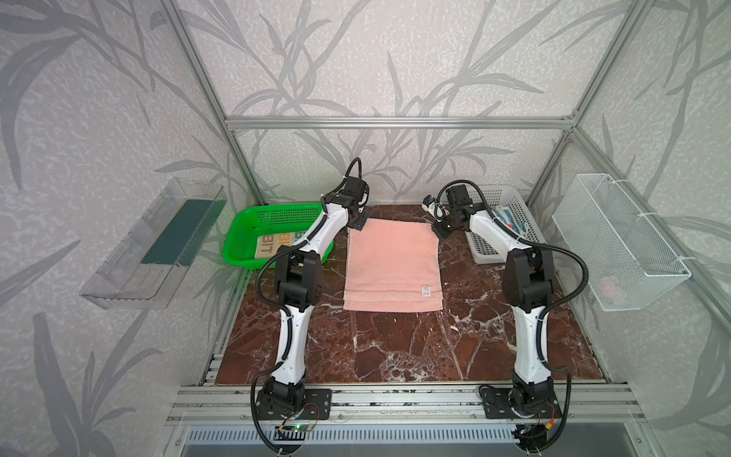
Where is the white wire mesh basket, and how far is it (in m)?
(613, 262), 0.807 m
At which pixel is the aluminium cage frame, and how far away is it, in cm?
(233, 125), 95.5 cm
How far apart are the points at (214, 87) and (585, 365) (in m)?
1.403
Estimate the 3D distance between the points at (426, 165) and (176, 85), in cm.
84.1
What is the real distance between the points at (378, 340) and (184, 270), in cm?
55.1
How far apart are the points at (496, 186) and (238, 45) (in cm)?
104.5
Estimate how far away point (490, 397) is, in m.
0.758
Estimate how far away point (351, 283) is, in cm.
98.9
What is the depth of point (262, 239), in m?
1.081
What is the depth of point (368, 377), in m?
0.802
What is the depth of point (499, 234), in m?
0.656
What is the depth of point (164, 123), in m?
0.737
